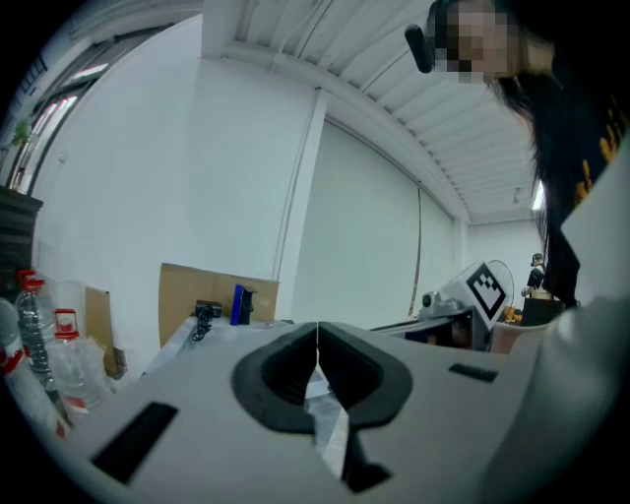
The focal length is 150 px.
The range from the camera to pixel (249, 319) is 60.2 centimetres.
Along the camera's viewing axis, pixel (231, 147) is 68.0 centimetres out.
Of pixel (219, 150) and pixel (393, 204), nearest the camera position is pixel (219, 150).
Pixel (211, 311) is at a depth of 53.8 centimetres.
The distance between the lens and pixel (279, 183) is 80.7 centimetres.
